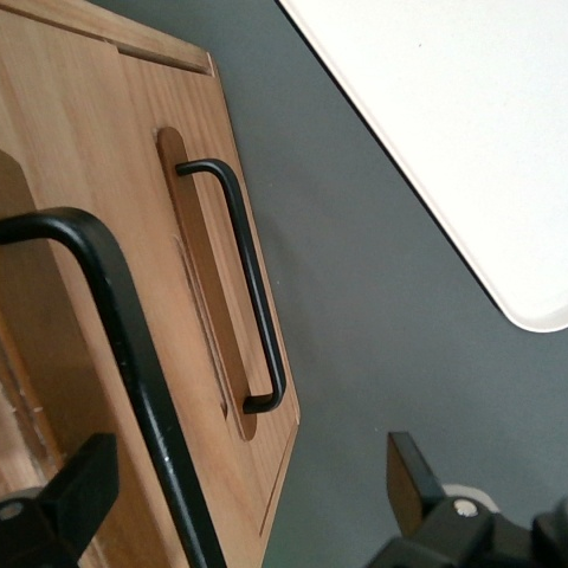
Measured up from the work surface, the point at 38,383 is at 285mm.
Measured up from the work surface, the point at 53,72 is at 219mm.
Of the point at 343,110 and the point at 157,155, the point at 343,110 is lower.
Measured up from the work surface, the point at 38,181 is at 250mm.
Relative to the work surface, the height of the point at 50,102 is 227mm.
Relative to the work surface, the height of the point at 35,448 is 295mm.
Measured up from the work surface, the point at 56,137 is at 231mm.
